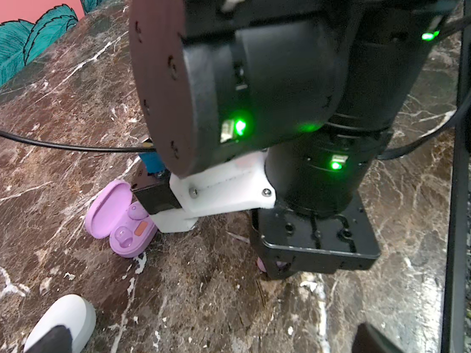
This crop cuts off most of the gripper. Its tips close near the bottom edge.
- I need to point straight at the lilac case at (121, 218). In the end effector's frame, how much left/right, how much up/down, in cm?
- Left: 8.9 centimeters, then down: 8.4 centimeters
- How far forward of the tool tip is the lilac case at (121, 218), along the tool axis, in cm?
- About 18.8 centimeters
